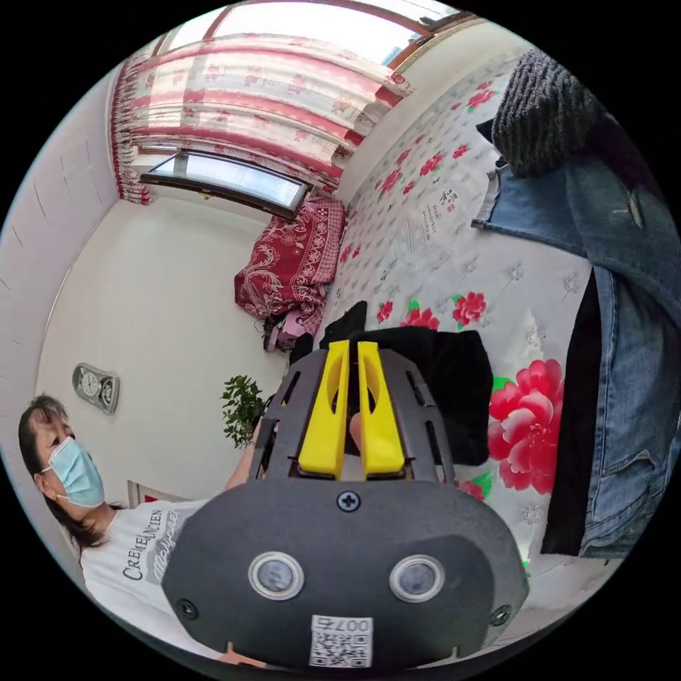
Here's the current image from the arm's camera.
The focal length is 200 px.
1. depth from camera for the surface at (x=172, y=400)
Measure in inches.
~44.2 in.
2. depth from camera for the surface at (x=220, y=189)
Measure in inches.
~39.6 in.
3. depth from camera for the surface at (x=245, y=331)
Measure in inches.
~58.9 in.
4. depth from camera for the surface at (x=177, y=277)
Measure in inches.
~50.9 in.
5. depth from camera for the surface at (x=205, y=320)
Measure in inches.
~53.7 in.
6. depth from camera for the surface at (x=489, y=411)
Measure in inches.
~10.9 in.
